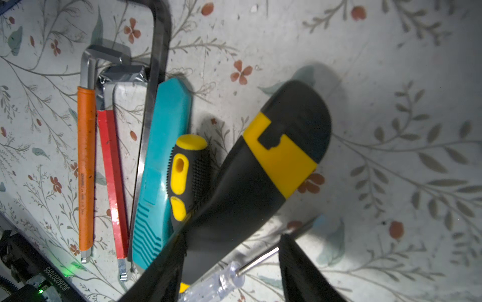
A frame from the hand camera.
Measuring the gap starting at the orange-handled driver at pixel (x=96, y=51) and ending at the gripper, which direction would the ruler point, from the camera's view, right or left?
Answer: Right
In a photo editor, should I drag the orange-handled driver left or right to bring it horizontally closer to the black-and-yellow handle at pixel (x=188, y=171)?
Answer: Right
